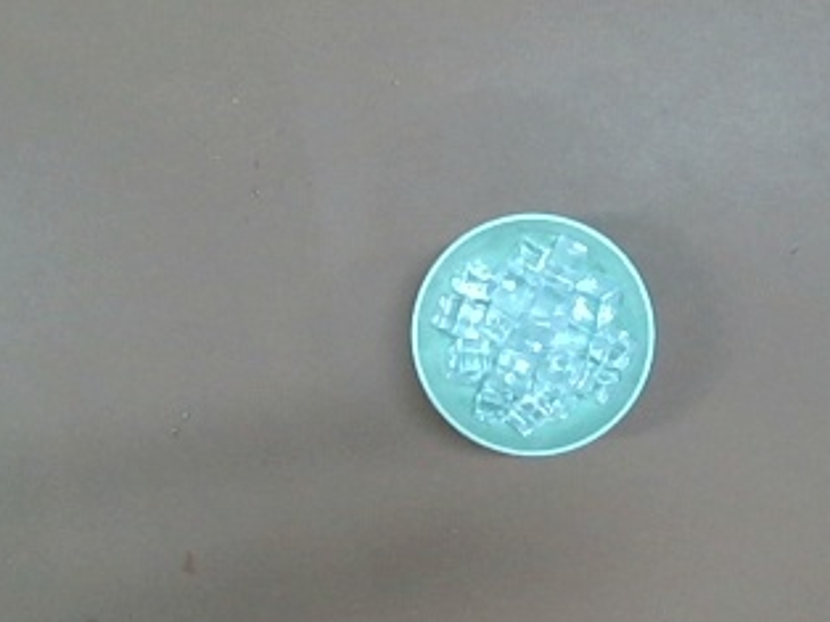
In this picture, how far from the camera is the green bowl? A rough figure will do.
Close to 0.59m.
The green bowl width? A rough figure will do.
Probably around 0.14m.
